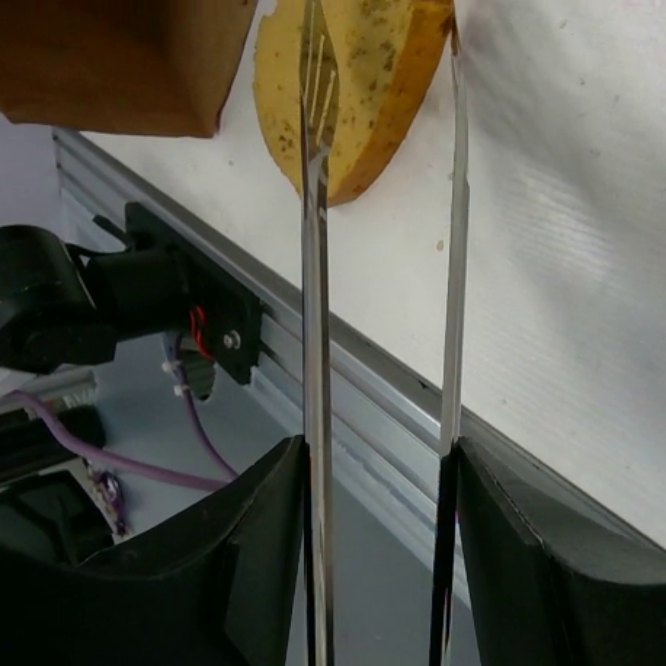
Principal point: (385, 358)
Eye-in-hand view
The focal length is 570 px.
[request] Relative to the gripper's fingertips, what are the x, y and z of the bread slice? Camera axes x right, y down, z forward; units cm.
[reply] [0.3, -13.7, 6.6]
